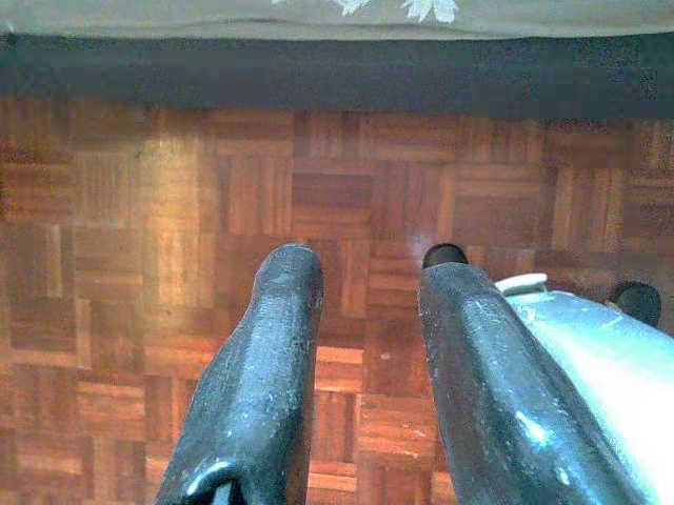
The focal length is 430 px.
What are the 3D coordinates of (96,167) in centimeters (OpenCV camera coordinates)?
(-40.5, -13.9, 70.5)

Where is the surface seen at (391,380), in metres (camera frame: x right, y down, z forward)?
(0.085, 0.213, 0.695)

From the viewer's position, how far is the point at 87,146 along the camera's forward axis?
0.702 meters

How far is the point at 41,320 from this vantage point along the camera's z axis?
745mm

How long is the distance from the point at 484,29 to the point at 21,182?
75.3 cm

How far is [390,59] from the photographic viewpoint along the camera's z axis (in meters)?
0.438

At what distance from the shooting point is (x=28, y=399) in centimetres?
76.6

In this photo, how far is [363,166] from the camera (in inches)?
26.26

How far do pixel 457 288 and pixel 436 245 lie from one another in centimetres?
60.4

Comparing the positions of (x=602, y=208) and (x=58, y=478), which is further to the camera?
(x=58, y=478)

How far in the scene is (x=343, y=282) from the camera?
2.255ft

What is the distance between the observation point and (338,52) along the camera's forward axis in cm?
42.9

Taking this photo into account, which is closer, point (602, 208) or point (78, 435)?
point (602, 208)

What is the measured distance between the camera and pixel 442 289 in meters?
0.085

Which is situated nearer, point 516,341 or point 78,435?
point 516,341

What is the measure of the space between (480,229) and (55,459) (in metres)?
0.861

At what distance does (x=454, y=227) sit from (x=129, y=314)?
22.30 inches

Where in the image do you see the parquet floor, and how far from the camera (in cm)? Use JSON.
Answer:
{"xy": [125, 211], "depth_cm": 70.9}
